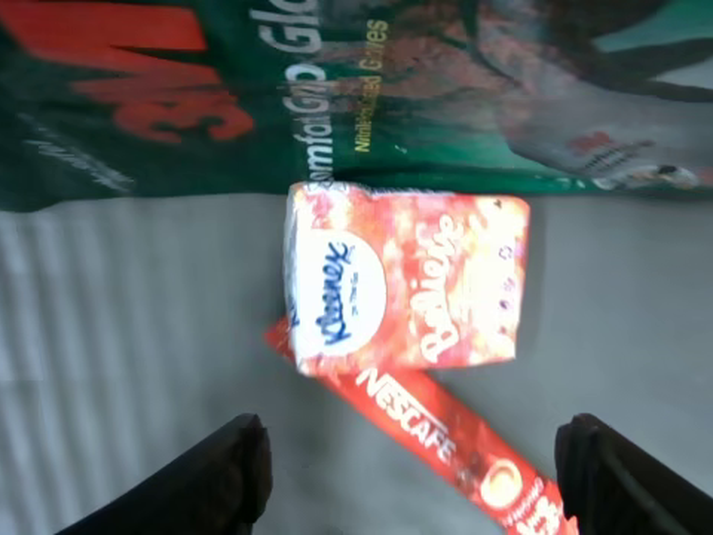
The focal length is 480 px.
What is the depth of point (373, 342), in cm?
14.2
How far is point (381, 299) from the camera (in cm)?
14.0
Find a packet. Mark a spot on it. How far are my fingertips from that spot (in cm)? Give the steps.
Where the fingertips would meet: pixel (415, 439), depth ~ 9.5 cm
Packet: pixel (404, 259), depth ~ 14.1 cm
Forward = object depth - fingertip depth = 14.1 - 9.5 = 4.6 cm
Right of the fingertips ~ -0.3 cm
Down from the fingertips ~ -3.7 cm
Straight-line distance = sqrt(forward**2 + right**2 + down**2) = sqrt(4.6**2 + (-0.3)**2 + (-3.7)**2) = 5.9 cm
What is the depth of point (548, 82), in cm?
9.4
